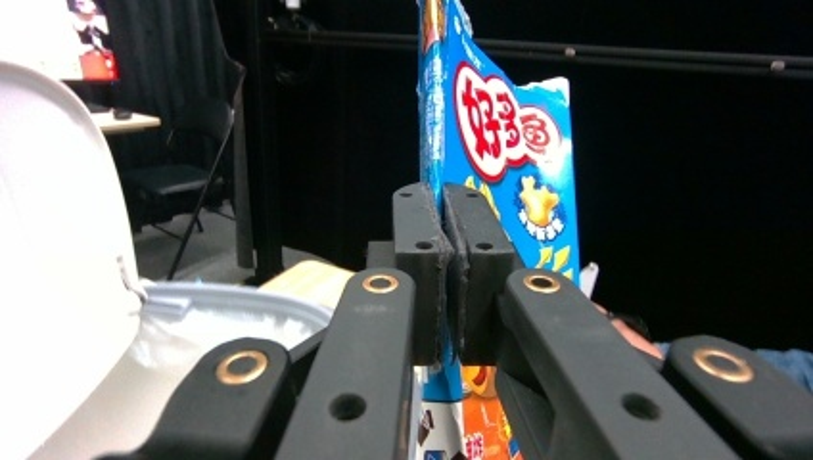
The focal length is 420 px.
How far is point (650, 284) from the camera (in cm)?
113.8
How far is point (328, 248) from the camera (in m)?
1.629
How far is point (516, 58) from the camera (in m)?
1.102
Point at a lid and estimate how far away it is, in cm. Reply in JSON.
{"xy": [69, 326], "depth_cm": 19.4}
